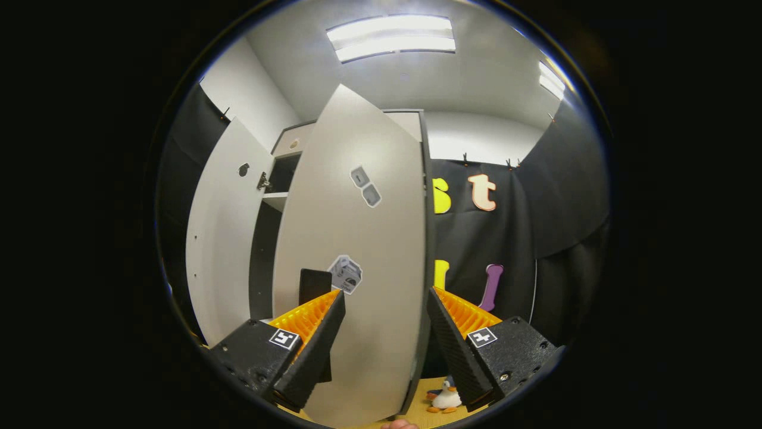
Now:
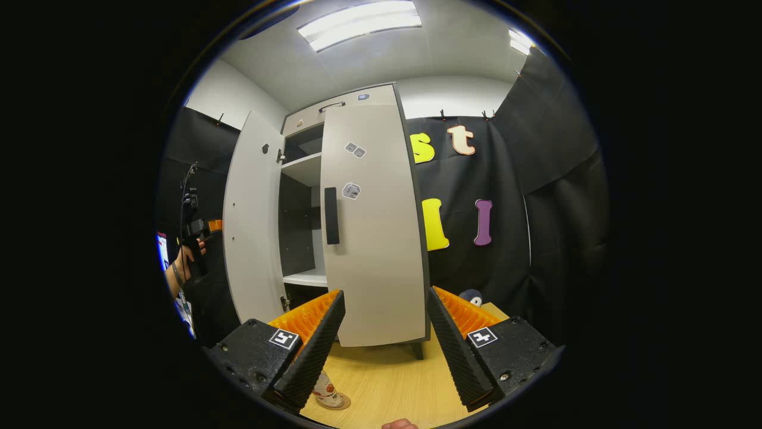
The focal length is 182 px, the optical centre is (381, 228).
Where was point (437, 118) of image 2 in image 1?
[458, 163]
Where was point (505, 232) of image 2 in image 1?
[510, 300]
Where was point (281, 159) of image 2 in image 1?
[264, 186]
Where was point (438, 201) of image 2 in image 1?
[446, 264]
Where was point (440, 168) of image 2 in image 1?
[454, 224]
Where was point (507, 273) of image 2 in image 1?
hidden
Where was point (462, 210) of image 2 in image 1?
[470, 275]
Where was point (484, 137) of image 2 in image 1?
[505, 189]
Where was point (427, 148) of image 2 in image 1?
[444, 197]
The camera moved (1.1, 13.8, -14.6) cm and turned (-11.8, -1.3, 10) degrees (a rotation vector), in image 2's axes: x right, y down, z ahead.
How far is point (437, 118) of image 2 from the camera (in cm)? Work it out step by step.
In image 1: (458, 163)
Lens distortion: too large to triangulate
Depth ≈ 97.7 cm
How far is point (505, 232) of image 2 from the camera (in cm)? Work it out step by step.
In image 1: (510, 300)
Lens distortion: too large to triangulate
Depth ≈ 87.0 cm
